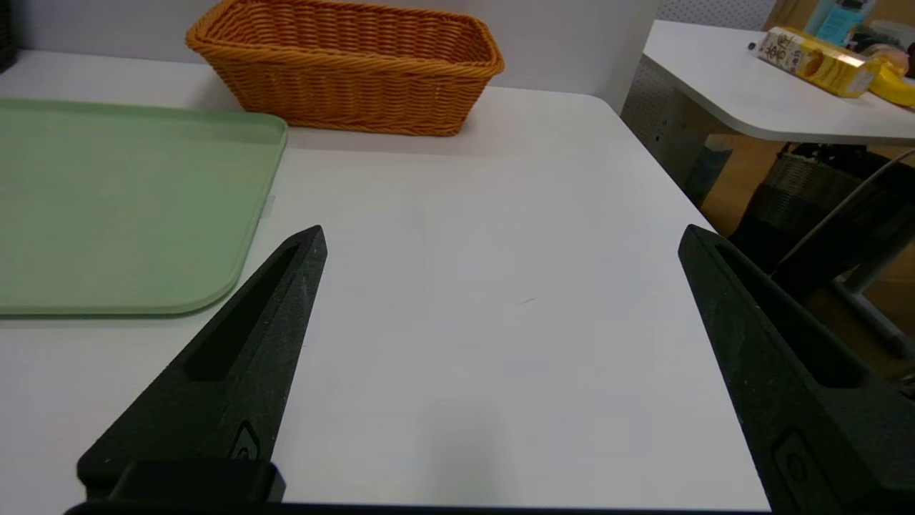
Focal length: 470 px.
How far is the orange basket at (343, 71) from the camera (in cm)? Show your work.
Real span ≈ 26.0 cm
Edge pixels: (198, 54), (492, 78)
Span in pixels = √((492 - 198)² + (78 - 54)²) = 295 px
Depth = focal length × real span / span in pixels = 470 × 26.0 / 295 = 41.4 cm
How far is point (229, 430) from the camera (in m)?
0.07
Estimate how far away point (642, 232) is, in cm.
41.3
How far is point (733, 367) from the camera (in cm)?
9.1
